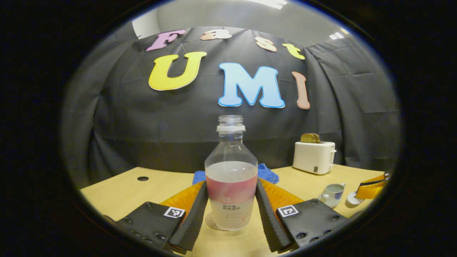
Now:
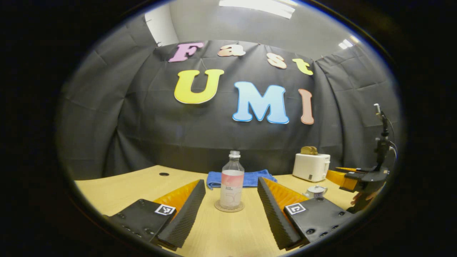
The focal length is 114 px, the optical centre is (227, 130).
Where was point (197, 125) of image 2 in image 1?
[176, 115]
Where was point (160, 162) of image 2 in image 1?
[139, 163]
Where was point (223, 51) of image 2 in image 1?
[206, 36]
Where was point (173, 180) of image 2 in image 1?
[155, 185]
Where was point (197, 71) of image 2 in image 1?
[176, 55]
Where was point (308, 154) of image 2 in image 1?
[310, 142]
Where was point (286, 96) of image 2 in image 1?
[279, 78]
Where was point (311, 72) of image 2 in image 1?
[303, 57]
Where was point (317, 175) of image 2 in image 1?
[324, 167]
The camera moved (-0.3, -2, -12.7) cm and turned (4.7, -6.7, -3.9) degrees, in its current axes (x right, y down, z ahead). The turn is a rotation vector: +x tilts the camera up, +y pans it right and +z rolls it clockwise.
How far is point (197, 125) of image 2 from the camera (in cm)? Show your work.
Match in image 1: (176, 115)
Lens distortion: too large to triangulate
Estimated depth ≈ 66.3 cm
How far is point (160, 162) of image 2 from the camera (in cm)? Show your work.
Match in image 1: (139, 163)
Lens distortion: too large to triangulate
Estimated depth ≈ 65.2 cm
